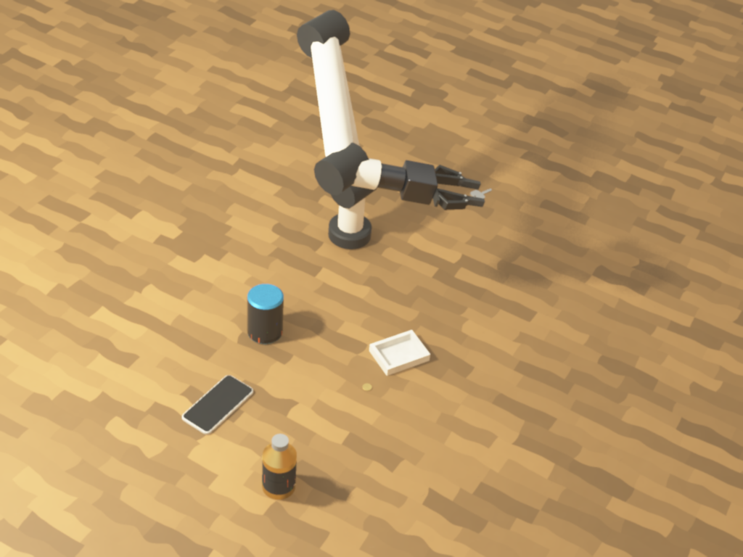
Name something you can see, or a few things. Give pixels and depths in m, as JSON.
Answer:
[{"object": "bottle", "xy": [278, 468], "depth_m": 2.127}, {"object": "can", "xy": [265, 313], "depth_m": 2.404}]

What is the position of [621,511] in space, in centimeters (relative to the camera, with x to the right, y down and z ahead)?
(46.7, 43.6, 222.8)

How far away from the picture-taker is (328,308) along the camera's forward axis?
8.399 ft

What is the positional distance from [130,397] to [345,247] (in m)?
0.624

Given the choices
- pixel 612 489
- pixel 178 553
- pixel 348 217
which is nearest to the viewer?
pixel 178 553

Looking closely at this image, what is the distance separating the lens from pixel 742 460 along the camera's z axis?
2.339m

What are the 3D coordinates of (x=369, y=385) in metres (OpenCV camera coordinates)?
(-0.004, 0.216, 2.407)

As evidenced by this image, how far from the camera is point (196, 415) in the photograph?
231.1 centimetres

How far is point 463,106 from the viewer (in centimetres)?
314.2

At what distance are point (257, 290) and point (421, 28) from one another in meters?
1.281

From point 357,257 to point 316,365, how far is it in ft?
1.127

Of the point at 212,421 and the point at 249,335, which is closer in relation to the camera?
the point at 212,421

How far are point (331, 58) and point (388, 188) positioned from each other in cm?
29.5

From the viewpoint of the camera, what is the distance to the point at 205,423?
7.540ft

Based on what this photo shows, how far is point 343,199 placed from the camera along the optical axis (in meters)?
2.612

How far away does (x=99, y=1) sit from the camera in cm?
338.6

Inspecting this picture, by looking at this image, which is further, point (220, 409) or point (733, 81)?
point (733, 81)

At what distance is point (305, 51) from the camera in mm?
2445
